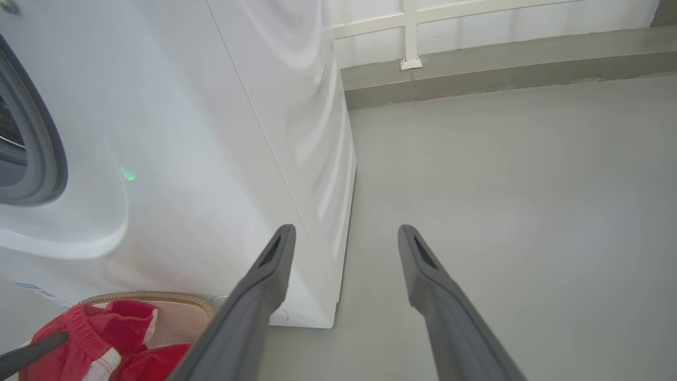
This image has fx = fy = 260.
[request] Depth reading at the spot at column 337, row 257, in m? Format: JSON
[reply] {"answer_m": 0.432}
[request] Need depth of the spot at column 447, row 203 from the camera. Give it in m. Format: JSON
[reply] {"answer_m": 0.534}
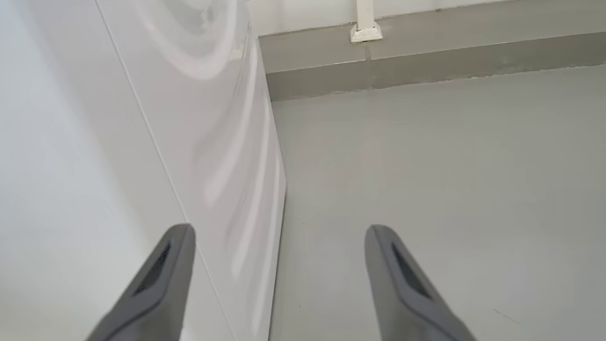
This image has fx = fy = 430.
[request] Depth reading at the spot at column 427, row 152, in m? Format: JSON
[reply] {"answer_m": 0.775}
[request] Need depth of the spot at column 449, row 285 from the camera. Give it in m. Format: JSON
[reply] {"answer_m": 0.565}
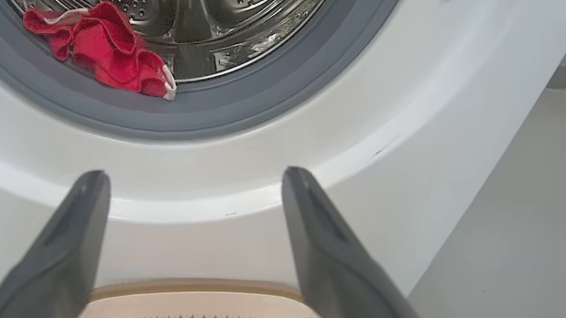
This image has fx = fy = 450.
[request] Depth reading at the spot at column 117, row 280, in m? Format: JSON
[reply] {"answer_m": 0.455}
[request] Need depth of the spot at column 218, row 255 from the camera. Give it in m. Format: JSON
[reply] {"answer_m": 0.450}
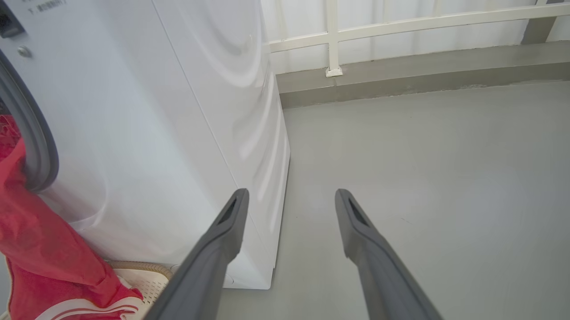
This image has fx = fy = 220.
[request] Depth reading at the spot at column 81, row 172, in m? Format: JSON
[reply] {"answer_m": 0.246}
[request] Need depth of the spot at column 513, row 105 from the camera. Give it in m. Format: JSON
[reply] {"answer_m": 0.671}
